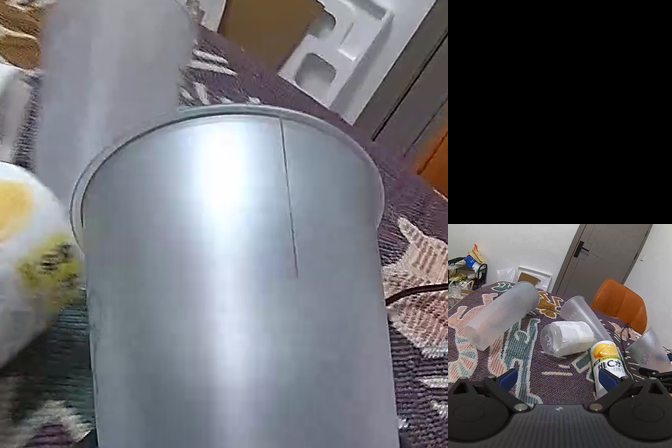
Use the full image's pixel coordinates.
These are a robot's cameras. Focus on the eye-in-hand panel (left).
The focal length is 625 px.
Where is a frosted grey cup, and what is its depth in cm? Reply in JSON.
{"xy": [240, 346], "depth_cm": 10.7}
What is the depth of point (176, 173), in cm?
12.0
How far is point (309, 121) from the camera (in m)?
0.130
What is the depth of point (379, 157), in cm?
43.9
